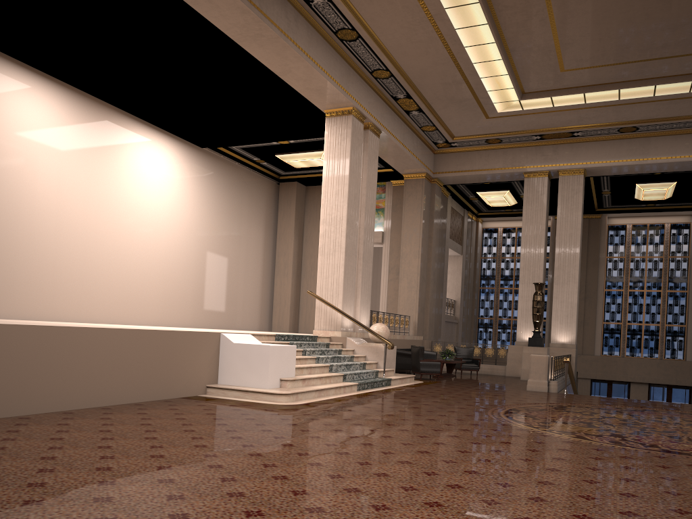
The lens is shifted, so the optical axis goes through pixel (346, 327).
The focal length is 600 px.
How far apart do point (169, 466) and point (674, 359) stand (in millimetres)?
23431

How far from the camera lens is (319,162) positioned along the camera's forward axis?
60.6 feet

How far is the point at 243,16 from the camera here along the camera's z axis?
33.2 feet

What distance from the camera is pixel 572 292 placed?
1787 cm

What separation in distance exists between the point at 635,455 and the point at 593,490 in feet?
6.06

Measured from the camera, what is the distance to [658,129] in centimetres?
1668

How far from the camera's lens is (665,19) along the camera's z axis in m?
11.5

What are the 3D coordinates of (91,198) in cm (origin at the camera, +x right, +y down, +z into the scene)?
(-607, -309, 1419)

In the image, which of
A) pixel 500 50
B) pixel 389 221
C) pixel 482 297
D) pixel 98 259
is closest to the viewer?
pixel 500 50

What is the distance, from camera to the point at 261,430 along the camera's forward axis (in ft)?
20.3

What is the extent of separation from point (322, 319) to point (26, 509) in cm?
1100

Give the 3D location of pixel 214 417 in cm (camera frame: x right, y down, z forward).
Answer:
(-152, 104, 688)

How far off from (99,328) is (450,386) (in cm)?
820

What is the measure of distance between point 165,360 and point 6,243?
6.40 metres

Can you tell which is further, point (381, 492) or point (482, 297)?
point (482, 297)

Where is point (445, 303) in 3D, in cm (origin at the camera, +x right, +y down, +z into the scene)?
(370, -92, 2211)

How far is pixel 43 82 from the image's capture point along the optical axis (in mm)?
12908

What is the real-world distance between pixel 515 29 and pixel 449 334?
1268 cm

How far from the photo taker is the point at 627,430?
7697mm

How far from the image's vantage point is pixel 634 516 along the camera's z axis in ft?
12.3

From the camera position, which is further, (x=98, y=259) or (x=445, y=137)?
(x=445, y=137)

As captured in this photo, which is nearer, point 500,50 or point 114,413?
point 114,413

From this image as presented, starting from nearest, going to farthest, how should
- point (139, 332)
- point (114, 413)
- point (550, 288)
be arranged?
point (114, 413), point (139, 332), point (550, 288)
